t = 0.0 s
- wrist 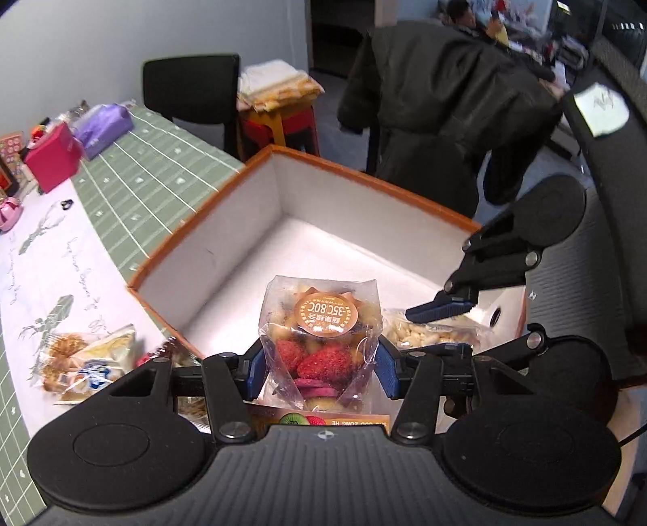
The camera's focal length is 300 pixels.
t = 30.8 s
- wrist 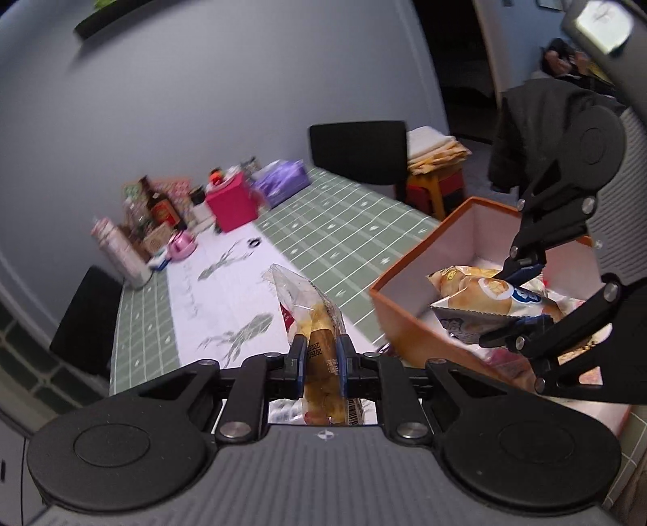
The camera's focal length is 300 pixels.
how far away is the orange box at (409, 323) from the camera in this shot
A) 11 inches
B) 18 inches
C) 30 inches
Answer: A) 11 inches
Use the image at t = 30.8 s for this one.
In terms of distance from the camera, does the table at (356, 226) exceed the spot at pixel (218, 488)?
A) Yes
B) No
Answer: A) Yes
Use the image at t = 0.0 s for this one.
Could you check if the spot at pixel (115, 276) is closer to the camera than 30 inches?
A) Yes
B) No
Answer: A) Yes
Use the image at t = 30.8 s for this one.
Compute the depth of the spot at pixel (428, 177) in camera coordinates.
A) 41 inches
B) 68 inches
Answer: A) 41 inches
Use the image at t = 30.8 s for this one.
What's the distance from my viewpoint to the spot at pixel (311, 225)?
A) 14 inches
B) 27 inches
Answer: B) 27 inches
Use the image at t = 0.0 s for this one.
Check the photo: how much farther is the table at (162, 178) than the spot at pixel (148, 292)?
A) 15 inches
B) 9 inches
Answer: B) 9 inches
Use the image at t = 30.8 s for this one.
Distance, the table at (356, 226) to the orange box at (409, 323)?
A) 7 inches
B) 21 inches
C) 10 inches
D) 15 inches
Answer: D) 15 inches
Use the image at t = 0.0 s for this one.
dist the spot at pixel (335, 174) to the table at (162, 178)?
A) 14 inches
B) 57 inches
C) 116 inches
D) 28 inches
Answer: A) 14 inches
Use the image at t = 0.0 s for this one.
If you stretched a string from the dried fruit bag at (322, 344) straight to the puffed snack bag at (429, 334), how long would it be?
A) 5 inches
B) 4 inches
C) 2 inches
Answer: B) 4 inches
